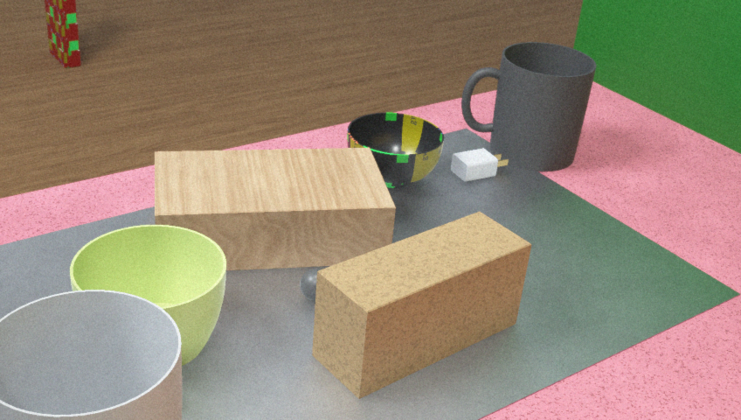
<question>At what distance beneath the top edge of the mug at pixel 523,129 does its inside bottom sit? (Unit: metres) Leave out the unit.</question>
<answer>0.105</answer>
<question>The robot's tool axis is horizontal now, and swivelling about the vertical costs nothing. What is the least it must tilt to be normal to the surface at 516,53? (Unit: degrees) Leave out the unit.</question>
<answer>0</answer>
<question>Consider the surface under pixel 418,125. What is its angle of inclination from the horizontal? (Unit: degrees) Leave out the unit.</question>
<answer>87</answer>
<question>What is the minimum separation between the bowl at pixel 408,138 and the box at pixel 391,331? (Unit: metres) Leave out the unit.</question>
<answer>0.149</answer>
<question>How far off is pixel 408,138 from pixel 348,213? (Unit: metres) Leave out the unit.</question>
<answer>0.214</answer>
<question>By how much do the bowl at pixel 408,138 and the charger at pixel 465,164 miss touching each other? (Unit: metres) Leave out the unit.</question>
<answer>0.024</answer>
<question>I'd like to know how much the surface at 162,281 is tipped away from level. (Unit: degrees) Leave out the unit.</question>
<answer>72</answer>
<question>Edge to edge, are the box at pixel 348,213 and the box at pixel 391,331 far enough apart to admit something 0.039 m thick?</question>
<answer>Yes</answer>
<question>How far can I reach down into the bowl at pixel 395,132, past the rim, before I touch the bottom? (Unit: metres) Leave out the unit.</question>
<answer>0.048</answer>
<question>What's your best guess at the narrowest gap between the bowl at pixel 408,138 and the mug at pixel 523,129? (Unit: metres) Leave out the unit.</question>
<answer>0.058</answer>
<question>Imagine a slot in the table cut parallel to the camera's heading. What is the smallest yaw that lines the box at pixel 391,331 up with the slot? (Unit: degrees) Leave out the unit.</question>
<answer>49</answer>
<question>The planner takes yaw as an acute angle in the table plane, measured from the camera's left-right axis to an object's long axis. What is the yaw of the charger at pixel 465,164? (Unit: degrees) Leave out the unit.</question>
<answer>28</answer>
